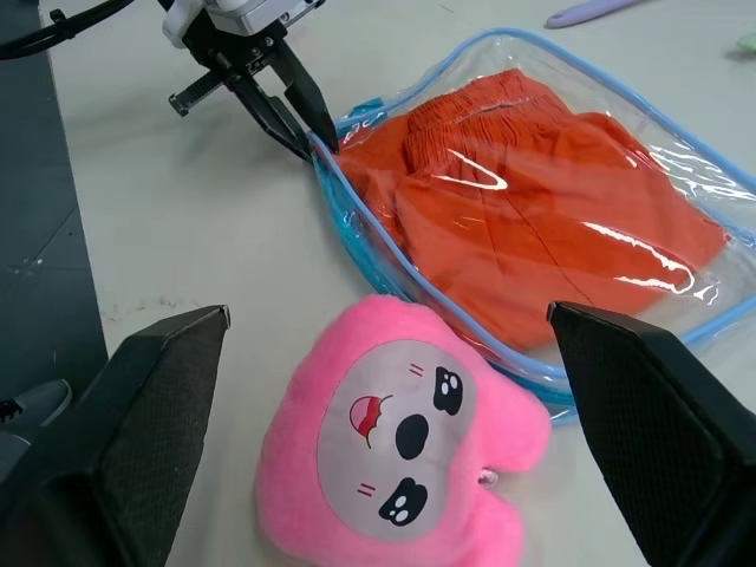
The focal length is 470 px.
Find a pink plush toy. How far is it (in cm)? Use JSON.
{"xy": [395, 419], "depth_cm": 15.0}
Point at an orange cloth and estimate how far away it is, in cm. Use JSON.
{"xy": [588, 225], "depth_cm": 25.1}
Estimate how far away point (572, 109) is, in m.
0.365
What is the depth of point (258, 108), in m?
0.292
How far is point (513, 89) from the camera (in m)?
0.318
